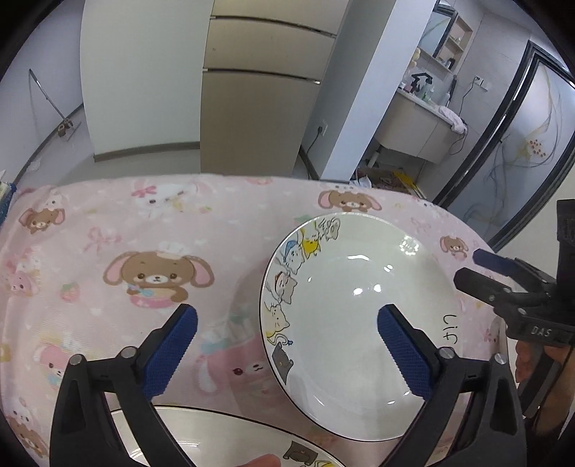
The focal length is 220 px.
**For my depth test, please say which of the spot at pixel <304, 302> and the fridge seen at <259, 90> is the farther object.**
the fridge seen at <259, 90>

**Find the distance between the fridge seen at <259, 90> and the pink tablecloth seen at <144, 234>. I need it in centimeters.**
88.5 cm

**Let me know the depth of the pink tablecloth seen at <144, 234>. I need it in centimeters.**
17.4 cm

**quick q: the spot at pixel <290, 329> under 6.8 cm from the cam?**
no

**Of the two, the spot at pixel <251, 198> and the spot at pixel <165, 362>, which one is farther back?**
the spot at pixel <251, 198>

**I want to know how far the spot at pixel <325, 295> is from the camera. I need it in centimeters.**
18.4 cm

